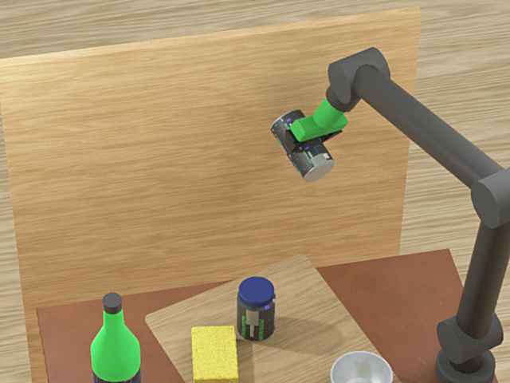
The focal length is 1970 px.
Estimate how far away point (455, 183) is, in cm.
452.6
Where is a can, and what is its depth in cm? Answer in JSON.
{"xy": [307, 154], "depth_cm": 349.7}
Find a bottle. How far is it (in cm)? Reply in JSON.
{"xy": [115, 347], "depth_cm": 303.9}
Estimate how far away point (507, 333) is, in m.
4.213
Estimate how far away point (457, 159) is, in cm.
301.6
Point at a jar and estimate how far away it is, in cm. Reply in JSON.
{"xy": [256, 309], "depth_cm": 327.0}
